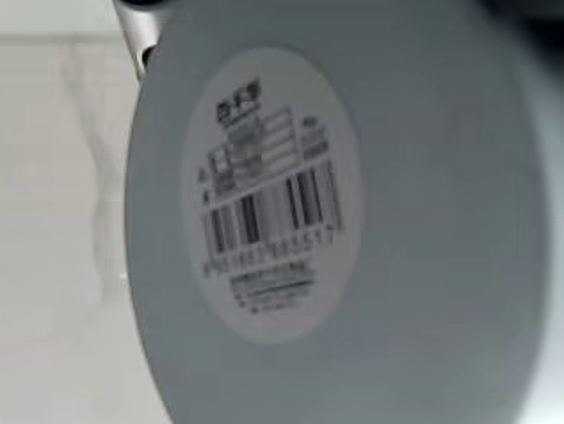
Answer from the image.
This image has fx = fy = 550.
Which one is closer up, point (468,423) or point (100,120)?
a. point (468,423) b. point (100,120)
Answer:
a.
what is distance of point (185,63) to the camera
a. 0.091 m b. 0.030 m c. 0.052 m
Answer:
a.
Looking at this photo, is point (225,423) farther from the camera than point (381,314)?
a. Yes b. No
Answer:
a.
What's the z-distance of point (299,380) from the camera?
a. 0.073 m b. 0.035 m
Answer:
a.
